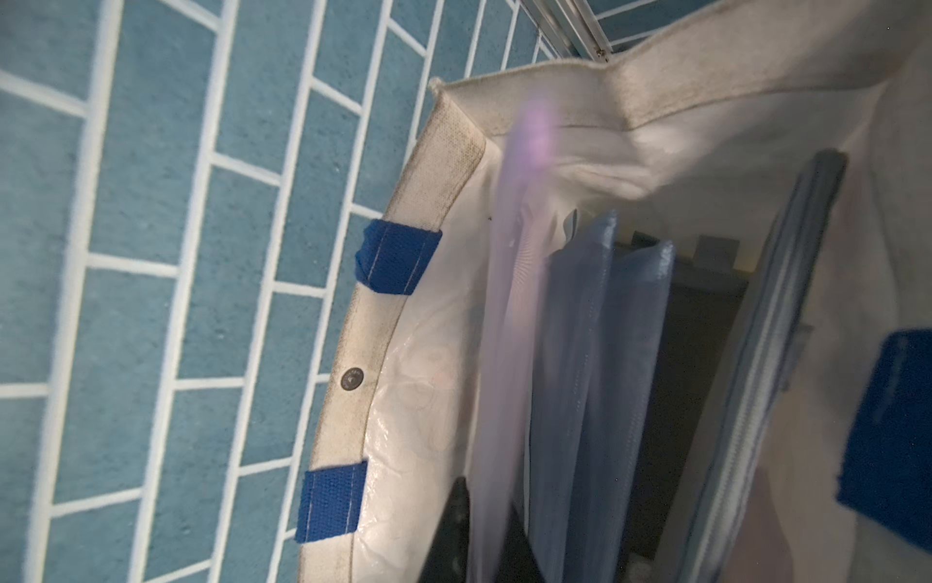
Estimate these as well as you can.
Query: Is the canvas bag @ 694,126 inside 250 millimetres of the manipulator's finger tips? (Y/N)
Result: Y
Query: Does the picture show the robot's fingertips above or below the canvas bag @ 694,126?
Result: below
